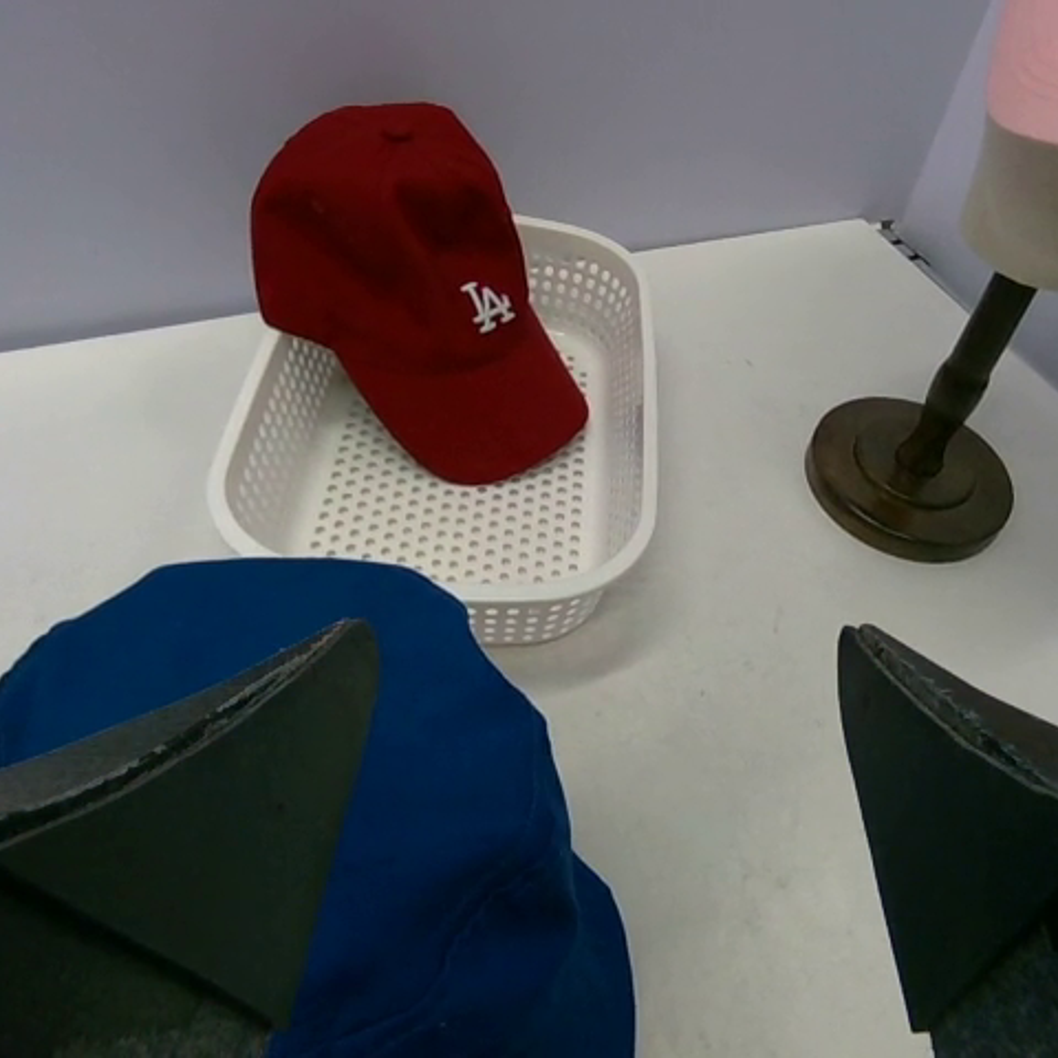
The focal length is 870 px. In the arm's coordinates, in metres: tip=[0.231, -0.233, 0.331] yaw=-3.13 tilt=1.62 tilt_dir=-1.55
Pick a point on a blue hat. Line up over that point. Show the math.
Blue hat: pixel (470, 937)
Going straight down, the gripper lands at: (553, 872)
Gap right in the picture ≈ -0.019 m
Gap up in the picture ≈ -0.020 m
Picture right, in the arm's axes = (cos(yaw), sin(yaw)) = (cos(-3.13), sin(-3.13)) = (-1.000, -0.012)
Picture up, in the arm's axes = (-sin(yaw), cos(yaw)) = (0.012, -1.000)
Move = gap right × picture right + gap up × picture up = -0.019 × (-1.000, -0.012) + (-0.020) × (0.012, -1.000) = (0.019, 0.020) m
New position = tip + move = (0.231, -0.233) + (0.019, 0.020) = (0.250, -0.213) m
Distance to move = √(0.019² + 0.020²) = 0.028 m
Lined up before the move (within 0.02 m)? 0.028 ≥ 0.02, so no
